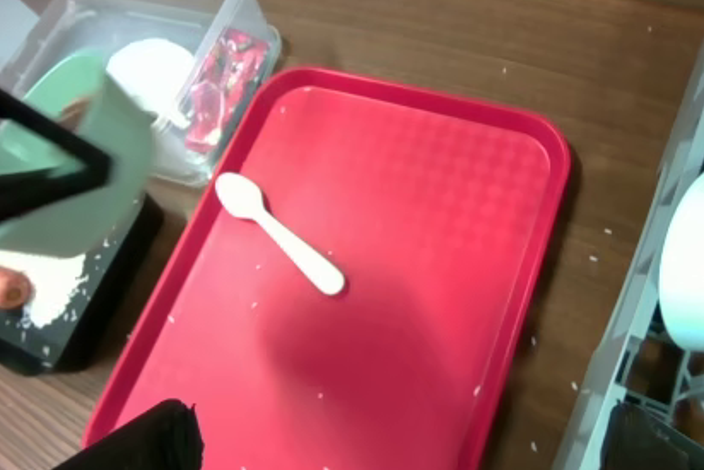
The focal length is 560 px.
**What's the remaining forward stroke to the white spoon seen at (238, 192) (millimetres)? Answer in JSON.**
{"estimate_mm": 390}

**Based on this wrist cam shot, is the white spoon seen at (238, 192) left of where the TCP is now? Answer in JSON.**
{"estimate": true}

